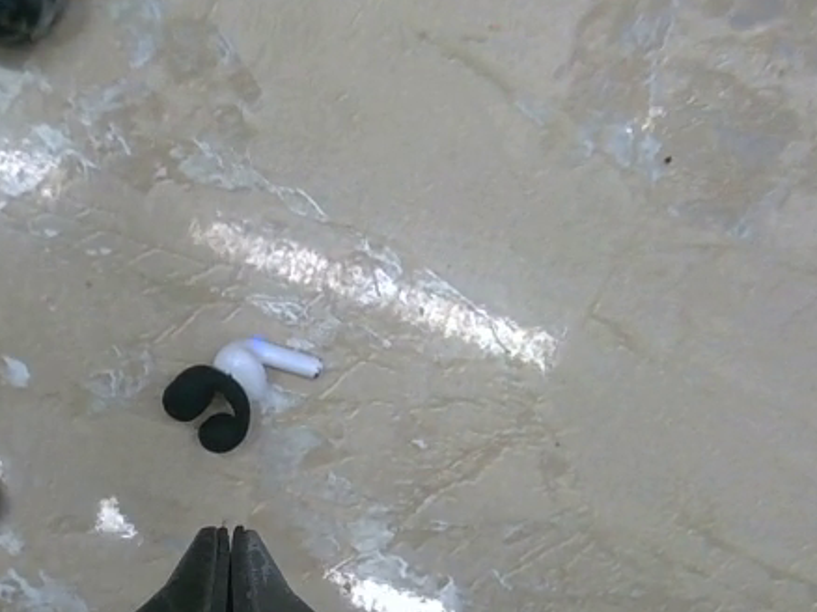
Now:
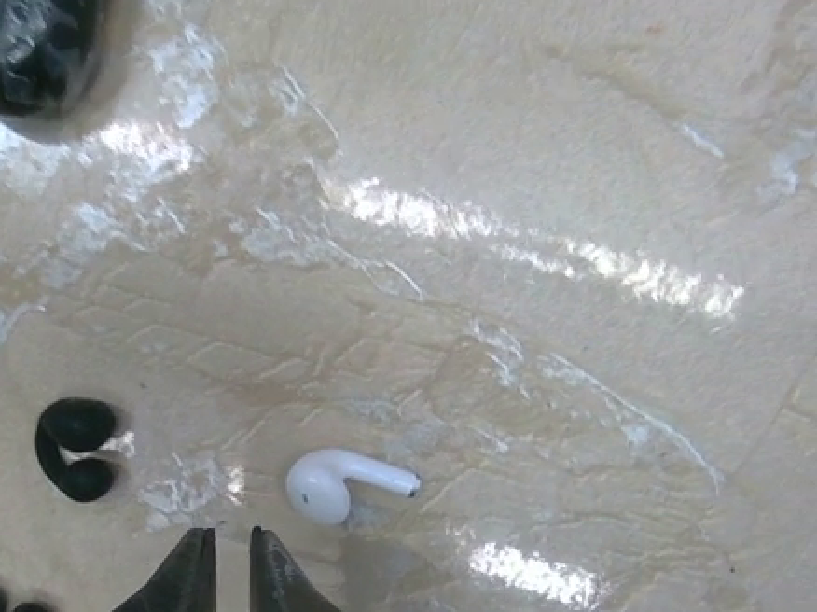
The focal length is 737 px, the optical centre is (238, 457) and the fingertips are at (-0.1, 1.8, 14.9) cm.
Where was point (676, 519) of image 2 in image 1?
[516, 404]
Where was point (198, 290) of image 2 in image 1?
[140, 204]
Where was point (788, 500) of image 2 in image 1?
[595, 389]
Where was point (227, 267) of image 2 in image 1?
[166, 186]
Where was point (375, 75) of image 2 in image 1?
[290, 39]
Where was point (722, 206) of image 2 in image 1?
[544, 161]
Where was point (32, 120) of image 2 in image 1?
[2, 46]
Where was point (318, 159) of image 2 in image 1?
[244, 102]
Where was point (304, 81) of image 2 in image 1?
[235, 38]
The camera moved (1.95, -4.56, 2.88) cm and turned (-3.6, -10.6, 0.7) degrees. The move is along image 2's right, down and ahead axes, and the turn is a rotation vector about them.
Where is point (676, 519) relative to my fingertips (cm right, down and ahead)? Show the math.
In image 1: (516, 404)
Lens distortion: small
Without the rotation = (516, 404) rotated by (3.6, 10.6, -0.7) degrees = (687, 345)
Parallax in y = 345 - 519 = -174 px
Pixels from centre = 345 - 457 = -112 px
Depth = (focal length * move down - pixels from centre * move ahead) / parallax = (737 * (-4.56) - (-112) * 2.88) / (-174) = (-3360.72 - (-322.56)) / (-174) = -3038.16 / (-174) = 17.5 cm
Right of the camera = (x - centre x) * depth / focal length = (676 - 238) * 17.5 / 737 = 10.4 cm
Down from the camera = (y - centre y) * depth / focal length = (519 - 457) * 17.5 / 737 = 1.5 cm
From the fingertips = (right, down, depth) - fingertips = (10.4, 1.5, 17.5) - (-0.1, 1.8, 14.9) = (10.5, -0.3, 2.6) cm
Would closing now pinch that exact spot? no
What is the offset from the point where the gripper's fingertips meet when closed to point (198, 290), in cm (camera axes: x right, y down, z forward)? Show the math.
In image 1: (140, 204)
Lens distortion: small
Without the rotation = (140, 204) rotated by (3.6, 10.6, -0.7) degrees = (273, 154)
Parallax in y = 154 - 290 = -136 px
Pixels from centre = 154 - 457 = -303 px
Depth = (focal length * move down - pixels from centre * move ahead) / parallax = (737 * (-4.56) - (-303) * 2.88) / (-136) = (-3360.72 - (-872.64)) / (-136) = -2488.08 / (-136) = 18.3 cm
Right of the camera = (x - centre x) * depth / focal length = (198 - 238) * 18.3 / 737 = -1.0 cm
Down from the camera = (y - centre y) * depth / focal length = (290 - 457) * 18.3 / 737 = -4.1 cm
From the fingertips = (right, down, depth) - fingertips = (-1.0, -4.1, 18.3) - (-0.1, 1.8, 14.9) = (-0.9, -5.9, 3.4) cm
Would closing now pinch that exact spot? no
